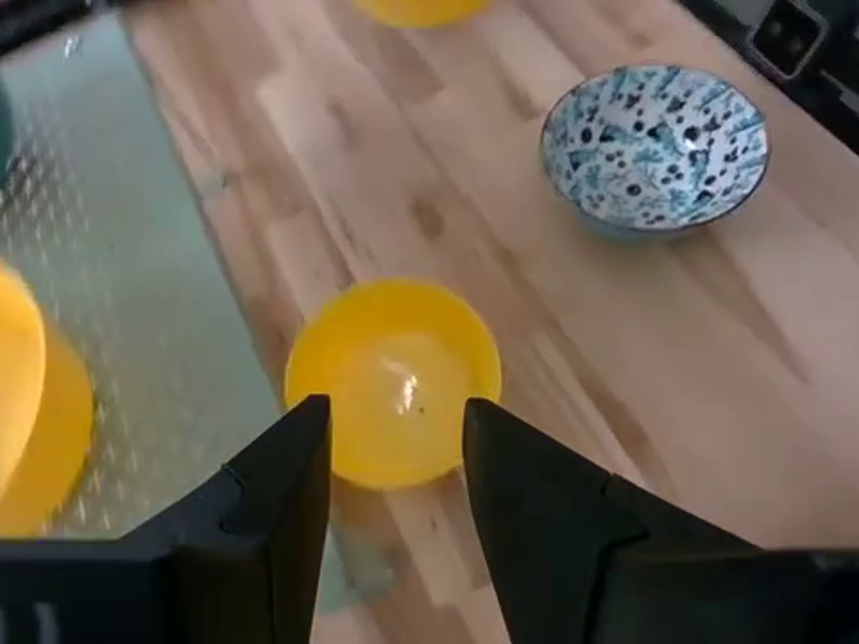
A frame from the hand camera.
**What's the lateral misalignment of the patterned bowl at (655, 136) relative to the jaws?**
Laterally, the patterned bowl at (655, 136) lies away from the gripper tips by 0.191 m right.

**How much should the hand move up or down, in its own frame, to line up with the patterned bowl at (655, 136)?**
In the wrist view, the vertical jog that puts the tool tip in line with the patterned bowl at (655, 136) is 0.044 m up.

**How far ahead of the fingertips is the yellow bowl at (396, 349), measured along the gripper's pointing direction?**
Measured along the approach axis, the fingertips are short of the yellow bowl at (396, 349) by 0.254 m.

**How far forward of the tool tip is the patterned bowl at (655, 136), along the tool axis?**
Along where the gripper points, the separation between its tips and the patterned bowl at (655, 136) is 0.311 m.

